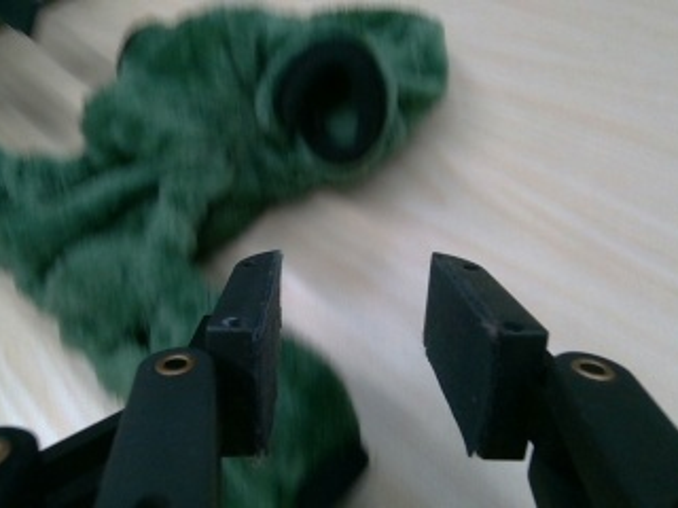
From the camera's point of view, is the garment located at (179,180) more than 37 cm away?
no
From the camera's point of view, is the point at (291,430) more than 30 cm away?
no
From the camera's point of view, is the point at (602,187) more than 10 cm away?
yes
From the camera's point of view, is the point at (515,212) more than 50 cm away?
no
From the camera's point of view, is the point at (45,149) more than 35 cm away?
no
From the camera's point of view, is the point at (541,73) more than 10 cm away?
yes
